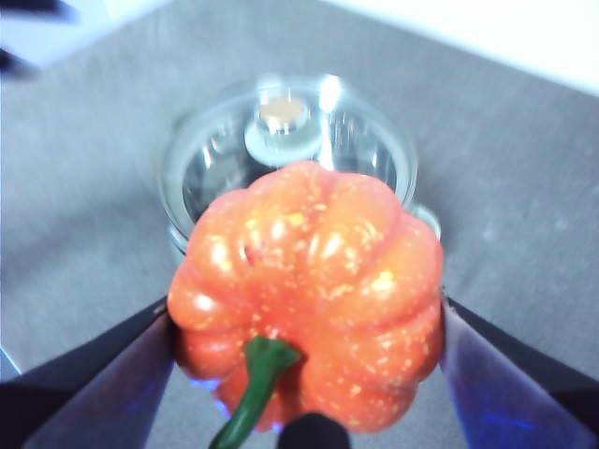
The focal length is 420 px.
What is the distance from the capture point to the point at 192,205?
42.4cm

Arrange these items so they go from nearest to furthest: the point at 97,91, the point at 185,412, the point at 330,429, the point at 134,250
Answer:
the point at 330,429 < the point at 185,412 < the point at 134,250 < the point at 97,91

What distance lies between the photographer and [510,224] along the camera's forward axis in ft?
1.686

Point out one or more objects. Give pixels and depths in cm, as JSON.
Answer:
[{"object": "lid", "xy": [286, 140], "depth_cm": 36.1}, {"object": "orange pumpkin", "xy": [308, 280], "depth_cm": 10.3}]

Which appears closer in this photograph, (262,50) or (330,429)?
(330,429)

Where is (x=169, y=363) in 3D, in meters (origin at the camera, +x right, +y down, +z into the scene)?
(-0.041, 0.042, 0.126)

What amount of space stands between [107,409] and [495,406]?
91 mm

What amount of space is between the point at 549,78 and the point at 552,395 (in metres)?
0.737

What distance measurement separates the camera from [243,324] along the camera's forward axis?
0.114 meters

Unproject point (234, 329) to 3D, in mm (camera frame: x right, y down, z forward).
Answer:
(-20, 29, 115)

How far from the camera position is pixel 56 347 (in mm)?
444

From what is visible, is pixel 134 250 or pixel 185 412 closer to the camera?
pixel 185 412

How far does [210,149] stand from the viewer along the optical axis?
45.9 centimetres

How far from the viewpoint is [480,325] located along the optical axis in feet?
0.368

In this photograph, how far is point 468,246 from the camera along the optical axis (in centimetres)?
49.7

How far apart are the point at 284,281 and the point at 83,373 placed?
0.154 ft

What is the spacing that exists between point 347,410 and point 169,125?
0.620 m

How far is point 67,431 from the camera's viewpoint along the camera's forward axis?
8.3 centimetres
